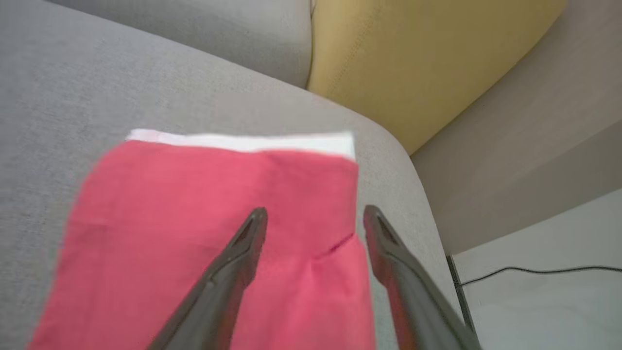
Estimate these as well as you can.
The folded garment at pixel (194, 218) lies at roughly 166 millimeters from the camera.
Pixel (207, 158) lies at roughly 198 millimeters from the camera.
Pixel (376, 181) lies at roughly 300 millimeters from the camera.
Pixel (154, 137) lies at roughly 189 millimeters from the camera.
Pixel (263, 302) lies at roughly 161 millimeters from the camera.
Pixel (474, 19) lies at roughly 343 millimeters from the camera.
